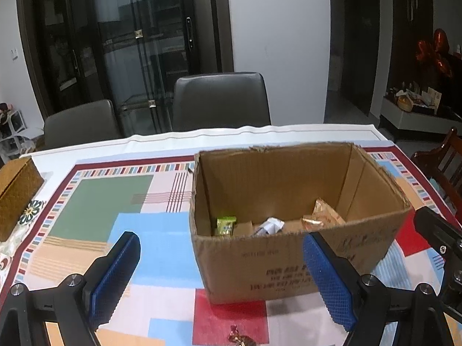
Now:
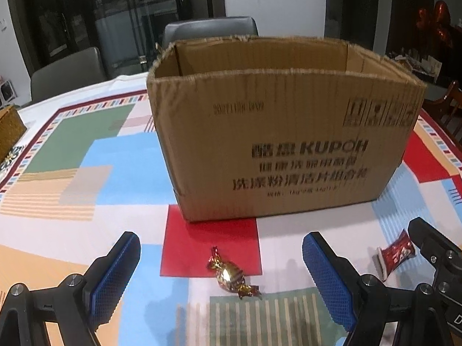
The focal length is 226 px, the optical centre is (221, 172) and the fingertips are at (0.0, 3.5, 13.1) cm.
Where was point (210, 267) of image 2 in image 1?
[231, 339]
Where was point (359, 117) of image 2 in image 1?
[349, 245]
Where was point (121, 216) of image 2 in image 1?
[154, 296]
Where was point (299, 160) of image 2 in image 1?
[301, 273]
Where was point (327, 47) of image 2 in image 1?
[333, 150]
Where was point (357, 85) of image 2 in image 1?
[350, 229]
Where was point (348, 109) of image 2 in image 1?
[340, 244]
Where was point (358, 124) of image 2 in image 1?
[348, 249]
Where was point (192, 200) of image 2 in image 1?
[218, 294]
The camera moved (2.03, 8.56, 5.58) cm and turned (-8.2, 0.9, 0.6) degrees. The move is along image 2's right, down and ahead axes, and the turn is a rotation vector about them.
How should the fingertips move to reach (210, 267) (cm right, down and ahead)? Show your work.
In image 1: (231, 339)
Lens distortion: too large to triangulate
Depth ≈ 19.7 cm
Right of the camera ≈ -1.0 cm
Down from the camera ≈ 8.8 cm
Offset = (right, down, depth) - fingertips = (-1.0, 8.8, 19.7) - (0.0, 3.5, 13.1) = (-1.0, 5.3, 6.6) cm
Between the fingers? no
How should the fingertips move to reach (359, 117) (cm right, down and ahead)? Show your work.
In image 1: (349, 245)
Lens distortion: too large to triangulate
Depth ≈ 14.5 cm
Right of the camera ≈ 10.5 cm
Down from the camera ≈ -4.3 cm
Offset = (right, down, depth) - fingertips = (10.5, -4.3, 14.5) - (0.0, 3.5, 13.1) = (10.5, -7.8, 1.4) cm
Between the fingers? no
